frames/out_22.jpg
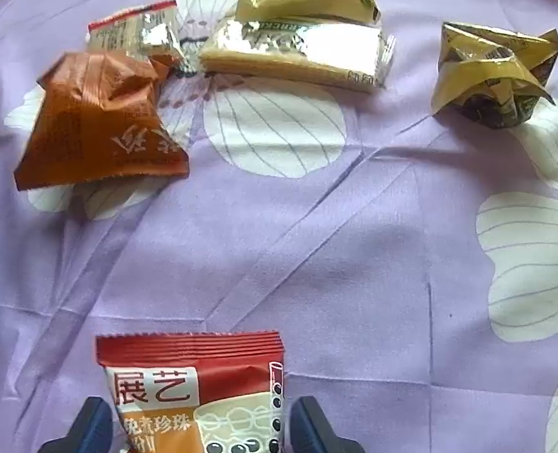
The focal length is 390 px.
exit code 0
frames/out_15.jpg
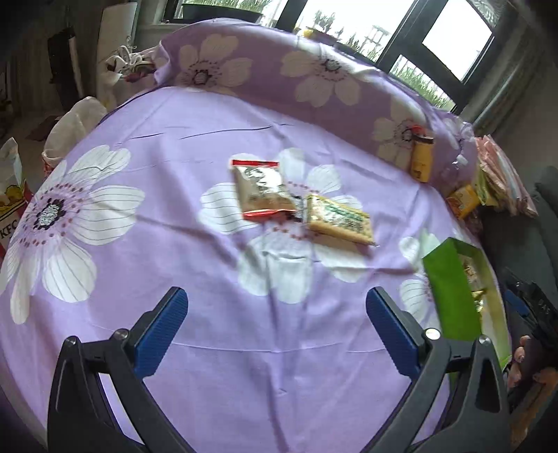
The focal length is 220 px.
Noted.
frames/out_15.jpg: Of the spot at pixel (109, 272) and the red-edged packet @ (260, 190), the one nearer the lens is the spot at pixel (109, 272).
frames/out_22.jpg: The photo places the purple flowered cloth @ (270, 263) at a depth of 6 inches.
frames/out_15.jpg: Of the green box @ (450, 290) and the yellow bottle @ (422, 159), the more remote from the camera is the yellow bottle.
